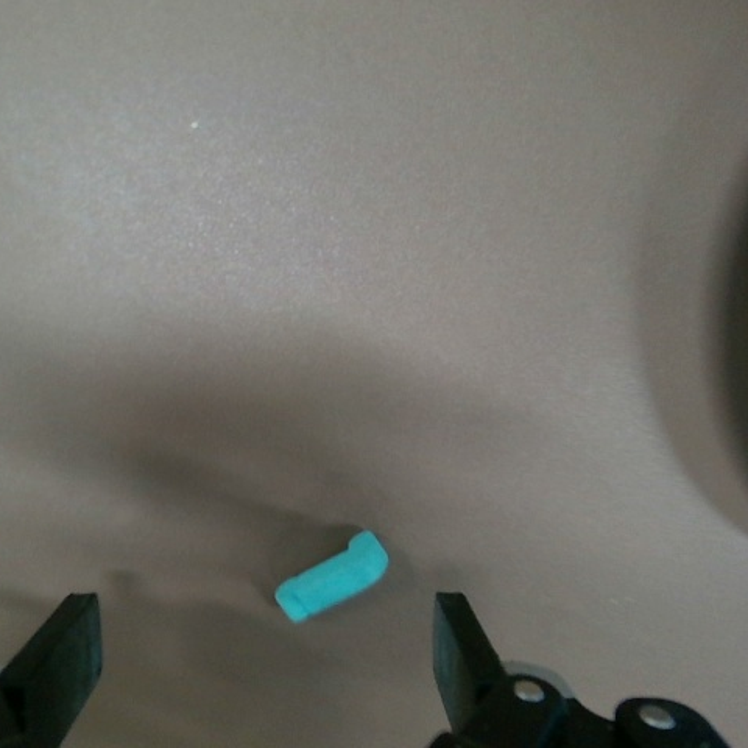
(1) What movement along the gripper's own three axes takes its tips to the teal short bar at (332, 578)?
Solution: right 0.018 metres, up 0.007 metres, forward 0.003 metres
